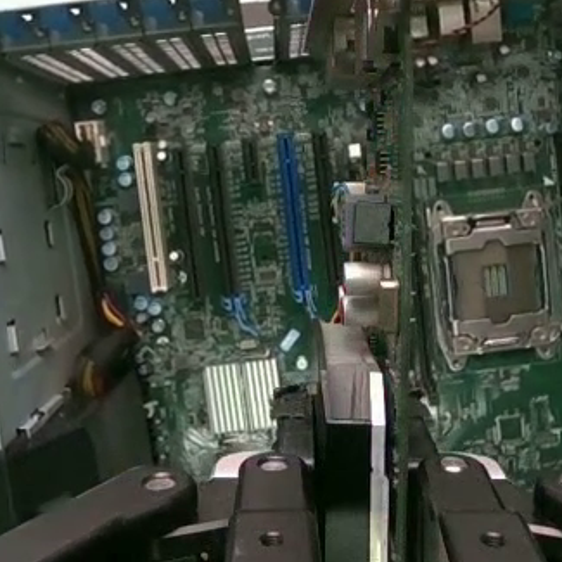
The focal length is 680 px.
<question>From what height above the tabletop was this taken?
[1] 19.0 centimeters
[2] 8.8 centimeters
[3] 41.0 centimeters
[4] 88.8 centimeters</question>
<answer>[3] 41.0 centimeters</answer>
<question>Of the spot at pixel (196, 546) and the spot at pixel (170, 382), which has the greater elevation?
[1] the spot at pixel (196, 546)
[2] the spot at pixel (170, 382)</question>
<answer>[1] the spot at pixel (196, 546)</answer>
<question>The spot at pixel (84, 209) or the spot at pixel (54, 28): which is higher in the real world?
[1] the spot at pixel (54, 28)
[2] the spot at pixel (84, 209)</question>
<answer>[1] the spot at pixel (54, 28)</answer>
